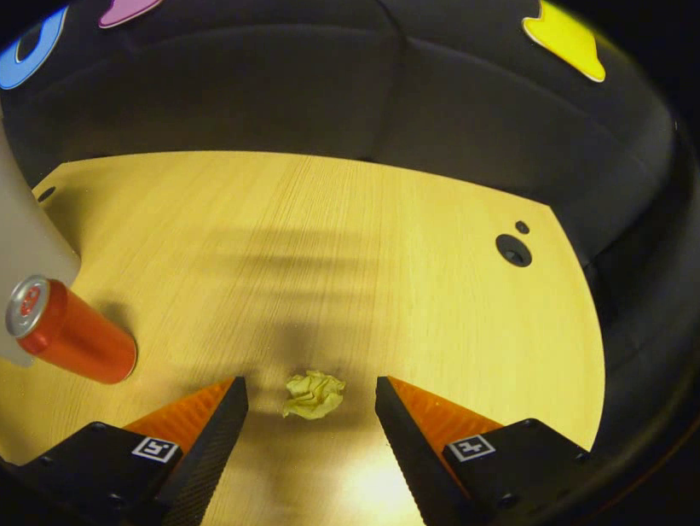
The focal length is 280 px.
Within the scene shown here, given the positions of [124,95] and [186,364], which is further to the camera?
[124,95]

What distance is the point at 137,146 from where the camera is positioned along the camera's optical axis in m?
0.363

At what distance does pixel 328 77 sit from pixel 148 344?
1.359 ft

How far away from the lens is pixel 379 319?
25.1cm

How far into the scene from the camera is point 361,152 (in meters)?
0.424

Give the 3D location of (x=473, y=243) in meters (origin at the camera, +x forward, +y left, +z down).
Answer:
(0.351, -0.172, -0.030)

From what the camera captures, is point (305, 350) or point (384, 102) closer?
point (305, 350)

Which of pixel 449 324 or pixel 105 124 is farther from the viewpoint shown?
pixel 105 124

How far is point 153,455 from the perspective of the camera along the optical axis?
48 millimetres

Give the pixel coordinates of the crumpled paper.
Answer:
(313, 394)

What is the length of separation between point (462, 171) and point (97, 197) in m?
0.629

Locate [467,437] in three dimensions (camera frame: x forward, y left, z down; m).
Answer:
(0.078, -0.050, 0.074)

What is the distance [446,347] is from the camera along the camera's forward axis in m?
0.244

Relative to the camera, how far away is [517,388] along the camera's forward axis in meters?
0.224

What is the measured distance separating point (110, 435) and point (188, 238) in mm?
265

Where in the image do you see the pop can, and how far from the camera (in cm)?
(72, 331), 9.5 cm

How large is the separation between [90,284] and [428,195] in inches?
18.82

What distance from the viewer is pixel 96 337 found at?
119mm

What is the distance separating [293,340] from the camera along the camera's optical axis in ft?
0.727
